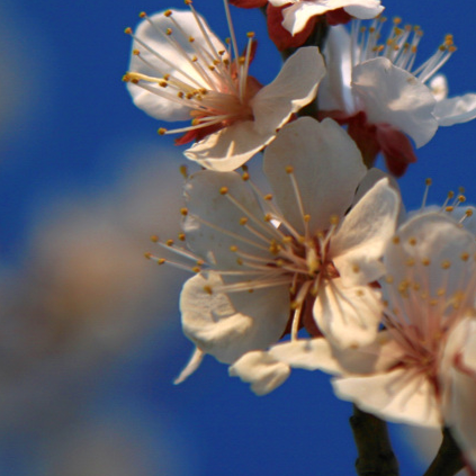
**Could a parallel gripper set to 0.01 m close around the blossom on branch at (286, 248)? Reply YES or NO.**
NO

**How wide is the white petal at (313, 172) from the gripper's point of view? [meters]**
0.011 m

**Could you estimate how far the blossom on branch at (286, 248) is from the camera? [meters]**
0.141 m

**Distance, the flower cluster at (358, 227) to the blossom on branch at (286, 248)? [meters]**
0.009 m

